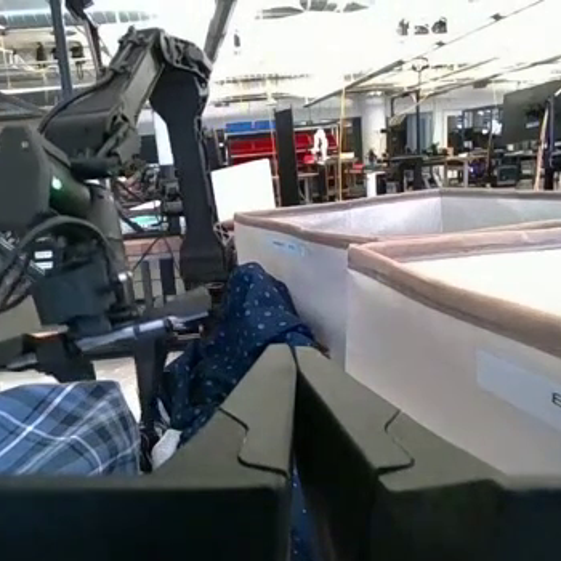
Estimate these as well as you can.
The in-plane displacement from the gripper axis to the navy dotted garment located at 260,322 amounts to 6 mm right and 105 mm down.
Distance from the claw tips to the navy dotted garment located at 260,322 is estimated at 281 mm.
